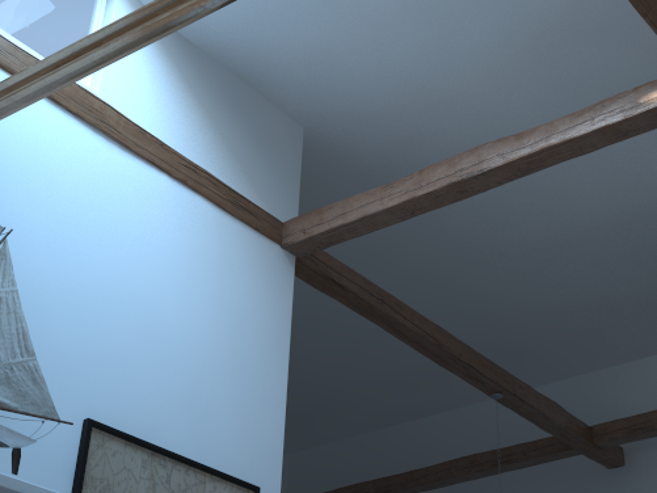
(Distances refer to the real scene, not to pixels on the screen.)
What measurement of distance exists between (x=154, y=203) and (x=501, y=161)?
1.44 metres

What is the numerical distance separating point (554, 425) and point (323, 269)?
236 cm

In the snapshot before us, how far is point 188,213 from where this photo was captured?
16.4ft

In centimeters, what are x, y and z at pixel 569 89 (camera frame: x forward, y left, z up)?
(552, -117, 76)

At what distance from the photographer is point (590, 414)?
26.9 ft

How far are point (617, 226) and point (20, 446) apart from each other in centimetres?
394

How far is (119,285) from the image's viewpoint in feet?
14.9

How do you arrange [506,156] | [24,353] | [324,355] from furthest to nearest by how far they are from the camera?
[324,355] > [506,156] > [24,353]

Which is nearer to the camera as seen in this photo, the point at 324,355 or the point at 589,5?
the point at 589,5

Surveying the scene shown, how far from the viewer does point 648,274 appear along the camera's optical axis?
7.07m

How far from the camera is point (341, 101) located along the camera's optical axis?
569 cm

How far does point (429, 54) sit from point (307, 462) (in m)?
5.15

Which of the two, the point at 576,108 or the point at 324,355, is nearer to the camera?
the point at 576,108

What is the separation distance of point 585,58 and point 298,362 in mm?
3720

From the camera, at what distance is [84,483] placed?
412cm

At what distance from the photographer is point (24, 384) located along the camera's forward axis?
380 cm

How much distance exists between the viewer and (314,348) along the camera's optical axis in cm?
810

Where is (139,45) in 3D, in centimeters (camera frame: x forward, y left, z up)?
(371, 59, 63)

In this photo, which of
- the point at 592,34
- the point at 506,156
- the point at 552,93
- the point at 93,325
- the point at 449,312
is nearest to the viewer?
the point at 93,325

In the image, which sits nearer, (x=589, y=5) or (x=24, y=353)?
(x=24, y=353)

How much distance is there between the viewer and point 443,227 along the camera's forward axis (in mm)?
6669

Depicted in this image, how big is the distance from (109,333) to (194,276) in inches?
22.6

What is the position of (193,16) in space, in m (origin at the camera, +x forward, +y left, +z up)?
(3.58, 0.41, 0.70)
